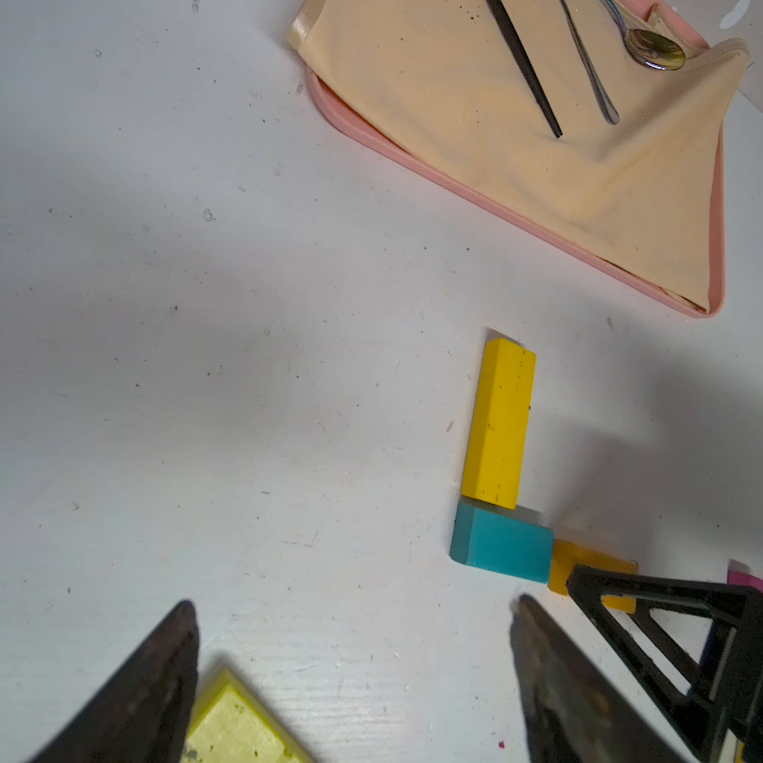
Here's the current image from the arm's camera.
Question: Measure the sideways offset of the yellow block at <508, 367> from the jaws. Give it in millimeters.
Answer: right: 94

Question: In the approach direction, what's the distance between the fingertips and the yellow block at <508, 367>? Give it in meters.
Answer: 0.168

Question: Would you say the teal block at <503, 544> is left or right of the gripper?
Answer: right

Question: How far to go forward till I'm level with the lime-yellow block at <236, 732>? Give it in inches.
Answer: 1.2

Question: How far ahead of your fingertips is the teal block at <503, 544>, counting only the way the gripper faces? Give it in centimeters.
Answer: 10.8

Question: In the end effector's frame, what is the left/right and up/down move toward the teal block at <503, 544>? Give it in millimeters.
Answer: right: 84 / down: 97

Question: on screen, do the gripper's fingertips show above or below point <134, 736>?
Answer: above

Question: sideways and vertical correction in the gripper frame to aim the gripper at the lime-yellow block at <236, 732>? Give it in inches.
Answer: left: 1.8 / down: 4.5

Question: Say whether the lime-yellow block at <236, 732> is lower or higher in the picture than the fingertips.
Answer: lower

